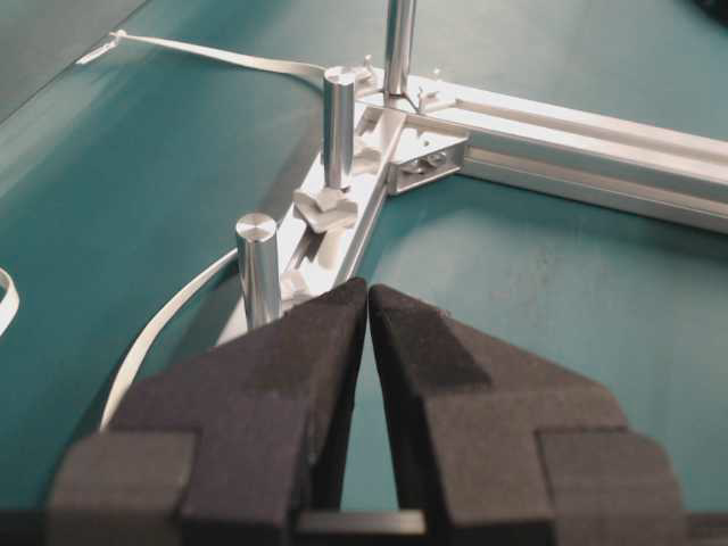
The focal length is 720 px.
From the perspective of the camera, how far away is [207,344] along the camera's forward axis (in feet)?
0.91

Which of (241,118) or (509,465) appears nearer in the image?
(509,465)

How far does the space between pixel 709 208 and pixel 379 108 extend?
0.514 feet

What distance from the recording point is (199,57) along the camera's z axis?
40.7 centimetres

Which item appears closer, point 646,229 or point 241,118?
point 646,229

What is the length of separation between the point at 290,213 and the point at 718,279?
0.19 metres

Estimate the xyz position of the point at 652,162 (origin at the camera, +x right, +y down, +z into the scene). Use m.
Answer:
(0.132, -0.047, 0.317)

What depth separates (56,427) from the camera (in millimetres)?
252

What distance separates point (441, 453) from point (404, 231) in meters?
0.24

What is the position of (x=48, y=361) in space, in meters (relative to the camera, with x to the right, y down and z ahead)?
(-0.113, 0.035, 0.270)

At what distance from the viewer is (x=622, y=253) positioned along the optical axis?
0.32m

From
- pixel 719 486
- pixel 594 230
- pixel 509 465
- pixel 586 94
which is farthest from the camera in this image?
pixel 586 94

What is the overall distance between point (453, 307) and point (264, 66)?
18.8 centimetres

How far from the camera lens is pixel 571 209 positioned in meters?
0.34

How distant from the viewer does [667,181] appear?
323 millimetres

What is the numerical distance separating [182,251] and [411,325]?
0.665 ft

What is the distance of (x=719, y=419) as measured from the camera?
26.7cm

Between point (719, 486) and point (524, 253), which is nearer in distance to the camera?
point (719, 486)

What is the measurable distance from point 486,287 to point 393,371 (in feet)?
0.61

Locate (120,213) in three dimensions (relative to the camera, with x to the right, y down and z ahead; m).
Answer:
(-0.103, -0.025, 0.323)

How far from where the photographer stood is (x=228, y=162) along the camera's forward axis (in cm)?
34.9

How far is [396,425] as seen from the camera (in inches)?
5.12

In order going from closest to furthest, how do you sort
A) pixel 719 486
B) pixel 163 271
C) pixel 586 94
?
pixel 719 486
pixel 163 271
pixel 586 94
